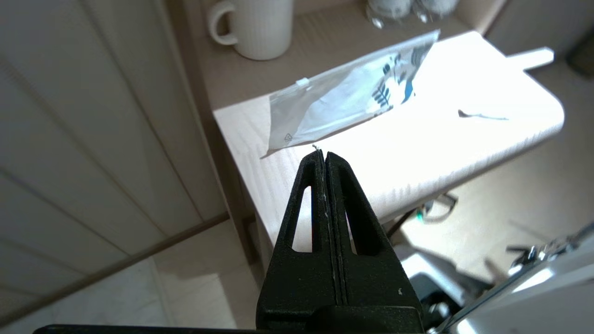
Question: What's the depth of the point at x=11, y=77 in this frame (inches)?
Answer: 14.7 in

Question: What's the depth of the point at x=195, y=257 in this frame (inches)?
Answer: 41.7 in

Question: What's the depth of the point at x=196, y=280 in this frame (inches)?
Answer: 40.7 in

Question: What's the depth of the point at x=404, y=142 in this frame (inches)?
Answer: 14.2 in

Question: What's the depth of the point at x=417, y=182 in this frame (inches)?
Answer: 13.4 in

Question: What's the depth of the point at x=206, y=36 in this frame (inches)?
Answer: 16.8 in

